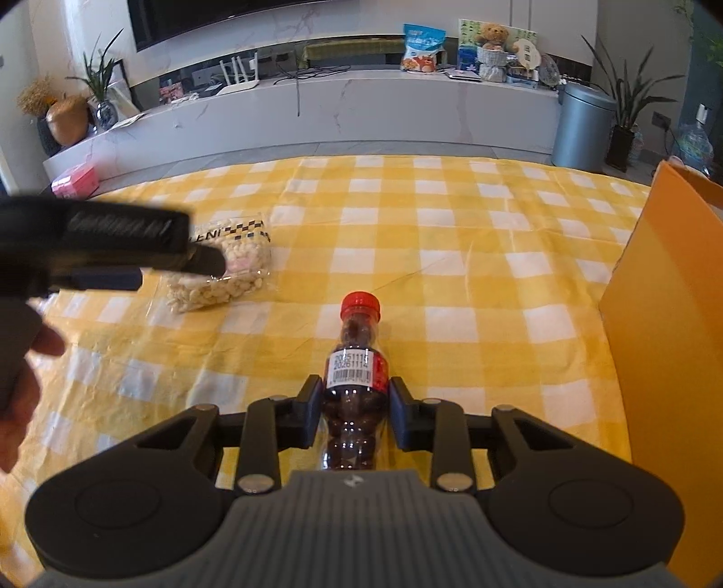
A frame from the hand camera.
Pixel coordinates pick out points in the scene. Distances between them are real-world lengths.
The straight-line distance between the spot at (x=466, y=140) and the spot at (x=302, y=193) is one hundred thirty-two centimetres.
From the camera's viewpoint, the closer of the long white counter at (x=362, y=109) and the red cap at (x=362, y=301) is the red cap.
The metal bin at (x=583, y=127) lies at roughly one hundred centimetres from the camera.
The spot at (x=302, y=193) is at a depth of thirty-one centimetres.
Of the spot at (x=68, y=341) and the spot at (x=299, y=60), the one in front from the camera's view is the spot at (x=68, y=341).
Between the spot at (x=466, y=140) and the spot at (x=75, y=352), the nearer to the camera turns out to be the spot at (x=75, y=352).
